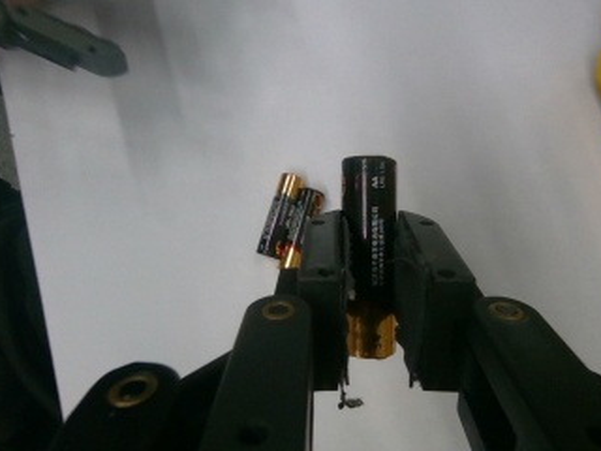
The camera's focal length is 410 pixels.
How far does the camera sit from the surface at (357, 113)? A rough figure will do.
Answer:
25 centimetres
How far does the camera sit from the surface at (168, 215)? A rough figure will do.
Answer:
25 centimetres
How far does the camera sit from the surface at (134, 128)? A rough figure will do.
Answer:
27 centimetres
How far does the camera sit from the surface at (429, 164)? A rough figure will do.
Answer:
24 centimetres
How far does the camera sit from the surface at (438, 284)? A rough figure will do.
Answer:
7 centimetres
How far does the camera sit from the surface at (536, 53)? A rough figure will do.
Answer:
25 centimetres
